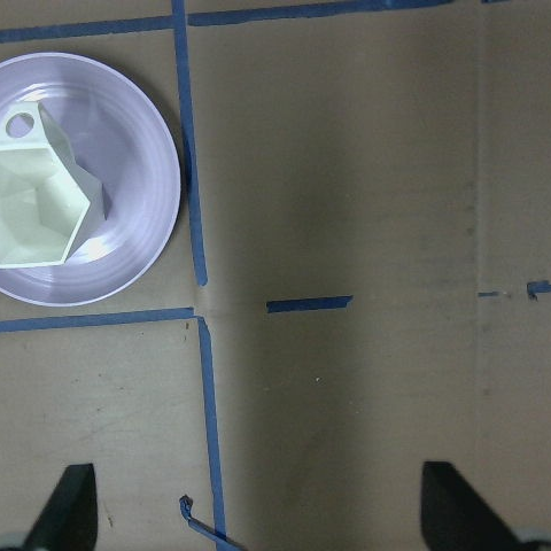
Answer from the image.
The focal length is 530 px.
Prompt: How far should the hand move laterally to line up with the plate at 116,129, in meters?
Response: 0.098 meters left

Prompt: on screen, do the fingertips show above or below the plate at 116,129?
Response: below

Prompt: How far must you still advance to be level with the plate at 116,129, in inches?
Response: 11.7 inches

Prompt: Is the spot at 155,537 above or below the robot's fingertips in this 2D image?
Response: below

